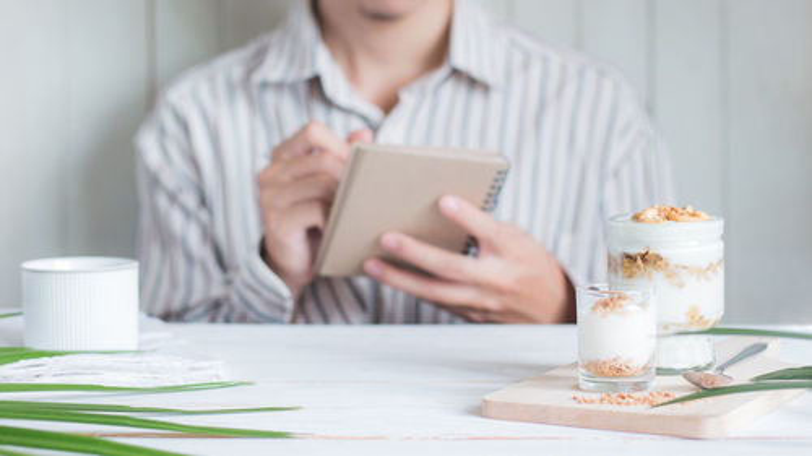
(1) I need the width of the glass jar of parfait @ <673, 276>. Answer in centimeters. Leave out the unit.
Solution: 8.1
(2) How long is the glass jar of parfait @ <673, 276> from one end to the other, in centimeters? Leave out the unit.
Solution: 12.0
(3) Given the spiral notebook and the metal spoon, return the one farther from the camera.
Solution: spiral notebook
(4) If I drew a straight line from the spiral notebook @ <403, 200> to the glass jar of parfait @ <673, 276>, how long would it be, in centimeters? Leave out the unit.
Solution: 40.6
